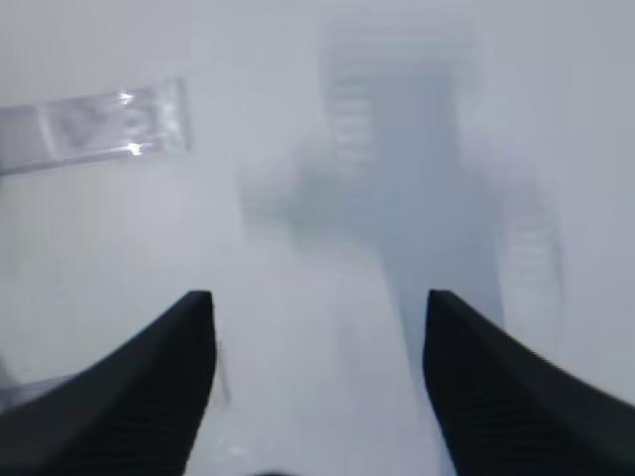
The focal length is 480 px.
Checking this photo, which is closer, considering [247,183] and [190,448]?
[190,448]

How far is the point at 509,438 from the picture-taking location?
7.5 centimetres

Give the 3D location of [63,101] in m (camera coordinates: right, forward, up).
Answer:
(-0.132, 0.252, 0.063)

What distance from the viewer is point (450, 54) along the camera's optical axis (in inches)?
10.47

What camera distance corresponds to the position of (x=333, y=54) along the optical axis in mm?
261

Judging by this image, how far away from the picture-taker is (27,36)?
9.70 inches

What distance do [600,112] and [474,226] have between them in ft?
0.31

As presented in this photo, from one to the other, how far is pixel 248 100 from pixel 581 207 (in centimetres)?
20.1

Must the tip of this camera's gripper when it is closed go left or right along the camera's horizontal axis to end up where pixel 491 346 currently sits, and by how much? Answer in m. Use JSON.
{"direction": "right", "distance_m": 0.032}

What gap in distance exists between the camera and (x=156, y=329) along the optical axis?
0.10 meters

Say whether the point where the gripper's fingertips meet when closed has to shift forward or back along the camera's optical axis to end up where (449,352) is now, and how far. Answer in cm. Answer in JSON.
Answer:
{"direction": "back", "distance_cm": 2.0}

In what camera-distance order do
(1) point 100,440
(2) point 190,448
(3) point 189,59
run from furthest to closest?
(3) point 189,59 > (2) point 190,448 > (1) point 100,440

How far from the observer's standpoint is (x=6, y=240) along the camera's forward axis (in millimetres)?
259

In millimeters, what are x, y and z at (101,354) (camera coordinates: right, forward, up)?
(-122, 273, -73)

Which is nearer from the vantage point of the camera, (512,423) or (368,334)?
(512,423)

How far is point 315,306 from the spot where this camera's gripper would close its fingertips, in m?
0.16

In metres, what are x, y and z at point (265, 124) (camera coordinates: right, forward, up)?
(-0.030, 0.263, 0.054)

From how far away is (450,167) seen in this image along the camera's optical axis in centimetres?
27.6

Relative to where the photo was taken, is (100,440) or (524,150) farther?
(524,150)

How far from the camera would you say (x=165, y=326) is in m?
0.10

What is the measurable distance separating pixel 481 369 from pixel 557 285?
23.4 centimetres

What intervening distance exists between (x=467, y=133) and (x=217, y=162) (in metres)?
0.14

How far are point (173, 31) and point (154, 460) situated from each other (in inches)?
8.85

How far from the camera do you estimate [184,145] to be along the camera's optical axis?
0.26 meters

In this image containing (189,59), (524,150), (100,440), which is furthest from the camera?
(524,150)

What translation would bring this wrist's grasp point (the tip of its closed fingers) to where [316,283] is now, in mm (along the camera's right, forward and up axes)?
(-2, 156, -10)

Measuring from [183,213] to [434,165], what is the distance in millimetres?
143
